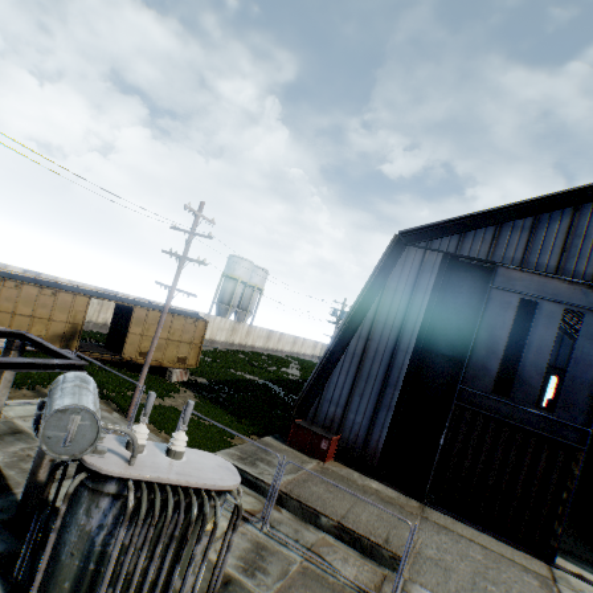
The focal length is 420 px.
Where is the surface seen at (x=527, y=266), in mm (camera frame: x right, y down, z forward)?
(9573, -1241, 18678)

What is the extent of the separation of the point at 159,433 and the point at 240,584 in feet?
28.9

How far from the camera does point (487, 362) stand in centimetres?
1842

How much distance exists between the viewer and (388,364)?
1989 cm

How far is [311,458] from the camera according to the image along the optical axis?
1879 centimetres

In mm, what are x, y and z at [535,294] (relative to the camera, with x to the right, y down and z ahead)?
(9651, -75, 18251)

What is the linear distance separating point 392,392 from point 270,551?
9994mm

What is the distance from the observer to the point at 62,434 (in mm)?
5709

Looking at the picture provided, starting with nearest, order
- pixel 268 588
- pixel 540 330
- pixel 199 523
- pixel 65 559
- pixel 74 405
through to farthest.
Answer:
pixel 74 405 < pixel 65 559 < pixel 199 523 < pixel 268 588 < pixel 540 330

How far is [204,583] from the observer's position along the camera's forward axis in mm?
9099

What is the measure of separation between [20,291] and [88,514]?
17941 mm

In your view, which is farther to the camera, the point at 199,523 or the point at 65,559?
the point at 199,523

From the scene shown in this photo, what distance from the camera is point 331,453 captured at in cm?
1914

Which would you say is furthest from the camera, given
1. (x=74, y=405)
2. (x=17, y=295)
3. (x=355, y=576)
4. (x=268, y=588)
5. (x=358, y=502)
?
(x=17, y=295)

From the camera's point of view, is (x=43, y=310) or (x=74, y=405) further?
(x=43, y=310)

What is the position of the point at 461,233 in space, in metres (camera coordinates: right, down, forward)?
(7.33, -2.82, 19.79)

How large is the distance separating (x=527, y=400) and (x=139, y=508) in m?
16.3

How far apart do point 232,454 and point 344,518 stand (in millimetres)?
4530

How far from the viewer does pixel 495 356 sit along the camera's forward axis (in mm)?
18346

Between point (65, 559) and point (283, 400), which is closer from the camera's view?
point (65, 559)

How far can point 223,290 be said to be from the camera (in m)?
63.9

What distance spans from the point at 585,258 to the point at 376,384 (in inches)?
387

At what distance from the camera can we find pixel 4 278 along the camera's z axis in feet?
64.5
